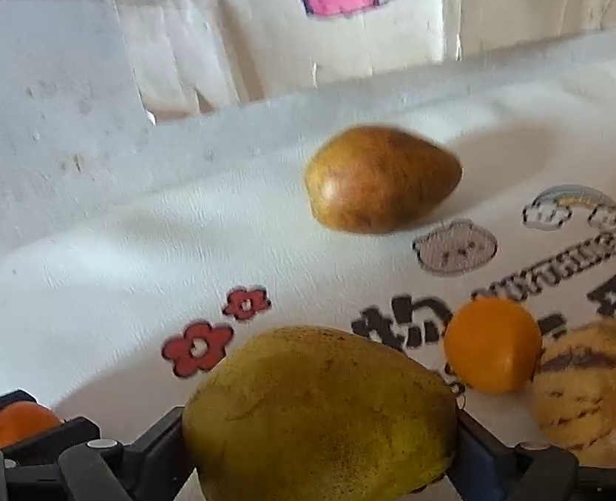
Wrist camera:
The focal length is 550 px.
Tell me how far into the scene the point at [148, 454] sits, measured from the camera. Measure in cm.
10.5
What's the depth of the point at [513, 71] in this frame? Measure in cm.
36.0
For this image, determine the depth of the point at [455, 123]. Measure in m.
0.335
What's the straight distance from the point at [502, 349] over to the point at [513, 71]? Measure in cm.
25.7
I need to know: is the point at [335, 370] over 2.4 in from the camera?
yep
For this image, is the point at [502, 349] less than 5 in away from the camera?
nope
